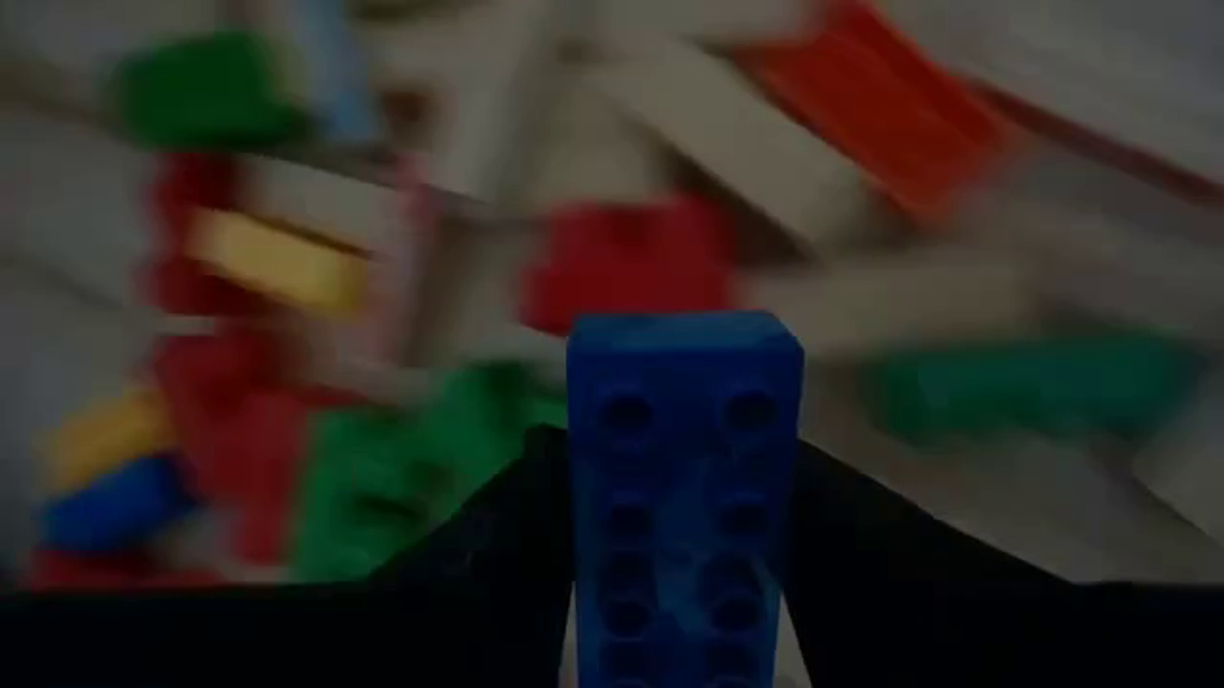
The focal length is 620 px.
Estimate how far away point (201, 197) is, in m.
0.237
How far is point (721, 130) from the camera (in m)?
0.175
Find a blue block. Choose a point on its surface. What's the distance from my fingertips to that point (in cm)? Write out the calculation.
Where the fingertips would meet: pixel (677, 454), depth ≈ 10.9 cm
Blue block: pixel (685, 381), depth ≈ 7.9 cm
Forward = object depth - fingertip depth = 7.9 - 10.9 = -3.0 cm
Right of the fingertips ≈ -0.2 cm
Down from the fingertips ≈ -1.4 cm
Distance = √(forward² + right² + down²) = √((-3.0)² + (-0.2)² + (-1.4)²) = 3.3 cm
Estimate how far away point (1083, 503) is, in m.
0.172
